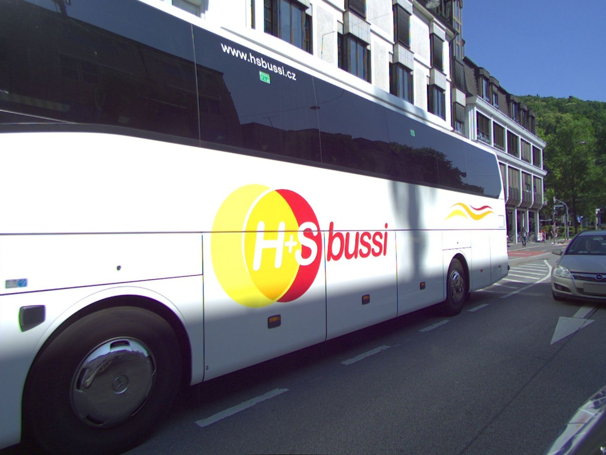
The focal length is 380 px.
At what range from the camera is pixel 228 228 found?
3318 millimetres

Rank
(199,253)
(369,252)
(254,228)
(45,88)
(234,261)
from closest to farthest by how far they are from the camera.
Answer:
(45,88) → (199,253) → (234,261) → (254,228) → (369,252)

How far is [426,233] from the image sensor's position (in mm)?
6089

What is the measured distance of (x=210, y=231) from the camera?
3177 millimetres

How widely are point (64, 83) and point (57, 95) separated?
0.09 meters

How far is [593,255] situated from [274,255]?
24.8 feet

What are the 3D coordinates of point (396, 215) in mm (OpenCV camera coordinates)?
(1344, -165, 5454)

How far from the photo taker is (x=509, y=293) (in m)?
9.24

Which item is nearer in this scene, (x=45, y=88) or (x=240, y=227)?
(x=45, y=88)

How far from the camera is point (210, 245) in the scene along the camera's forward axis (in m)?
3.17

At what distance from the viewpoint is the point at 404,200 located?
561cm

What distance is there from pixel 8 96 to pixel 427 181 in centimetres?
540

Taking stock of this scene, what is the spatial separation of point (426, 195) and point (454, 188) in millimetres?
1103

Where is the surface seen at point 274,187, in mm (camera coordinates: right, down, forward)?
(-287, -384, 3748)

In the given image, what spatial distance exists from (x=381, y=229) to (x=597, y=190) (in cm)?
8896

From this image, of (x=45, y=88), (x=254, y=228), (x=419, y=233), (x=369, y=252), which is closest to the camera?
(x=45, y=88)

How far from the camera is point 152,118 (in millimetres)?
2752

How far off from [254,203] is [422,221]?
3431 mm

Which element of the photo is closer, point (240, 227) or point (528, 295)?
point (240, 227)

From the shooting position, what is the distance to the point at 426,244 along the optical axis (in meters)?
6.09

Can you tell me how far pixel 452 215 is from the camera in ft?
22.5

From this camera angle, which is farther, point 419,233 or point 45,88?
point 419,233

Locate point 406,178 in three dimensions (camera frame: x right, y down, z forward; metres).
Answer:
(1.53, -0.70, 5.63)
